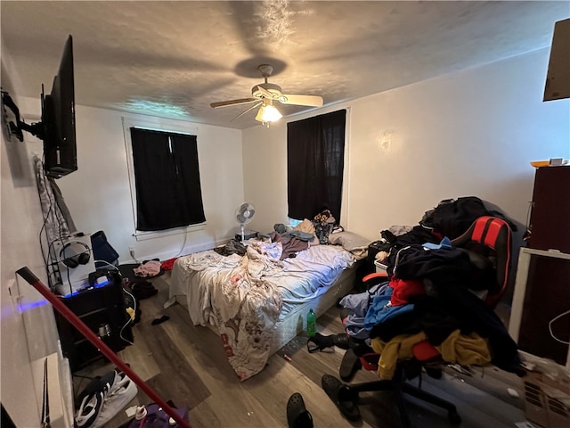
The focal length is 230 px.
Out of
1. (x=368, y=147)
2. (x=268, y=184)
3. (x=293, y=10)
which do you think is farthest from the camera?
(x=268, y=184)

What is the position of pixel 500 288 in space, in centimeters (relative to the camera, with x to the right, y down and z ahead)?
(106, 37, 114)

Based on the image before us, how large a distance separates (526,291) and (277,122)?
3757 mm

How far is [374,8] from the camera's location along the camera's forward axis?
141 cm

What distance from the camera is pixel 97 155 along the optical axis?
3.27 m

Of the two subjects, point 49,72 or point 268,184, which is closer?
point 49,72

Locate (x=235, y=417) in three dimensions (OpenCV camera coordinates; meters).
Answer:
(-0.31, 1.27, 1.45)

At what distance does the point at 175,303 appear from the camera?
268cm

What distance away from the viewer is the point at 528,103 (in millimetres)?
2020

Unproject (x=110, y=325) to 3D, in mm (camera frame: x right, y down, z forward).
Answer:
(-1457, 928, 1938)

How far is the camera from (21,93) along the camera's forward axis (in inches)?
98.3

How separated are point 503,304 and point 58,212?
13.7 ft

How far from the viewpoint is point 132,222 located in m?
3.69

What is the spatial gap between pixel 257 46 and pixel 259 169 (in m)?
2.90

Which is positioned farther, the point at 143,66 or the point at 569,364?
the point at 143,66

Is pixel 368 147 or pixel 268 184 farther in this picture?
pixel 268 184

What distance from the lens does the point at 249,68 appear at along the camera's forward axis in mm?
2127

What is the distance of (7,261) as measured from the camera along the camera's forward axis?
2.45ft

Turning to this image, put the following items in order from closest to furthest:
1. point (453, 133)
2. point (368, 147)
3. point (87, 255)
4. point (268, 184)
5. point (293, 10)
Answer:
point (293, 10) → point (87, 255) → point (453, 133) → point (368, 147) → point (268, 184)

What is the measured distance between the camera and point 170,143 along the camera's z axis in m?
3.92

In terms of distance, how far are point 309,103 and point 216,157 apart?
2.82 m

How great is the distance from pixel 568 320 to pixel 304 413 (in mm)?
1944

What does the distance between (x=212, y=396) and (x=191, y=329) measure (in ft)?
2.59
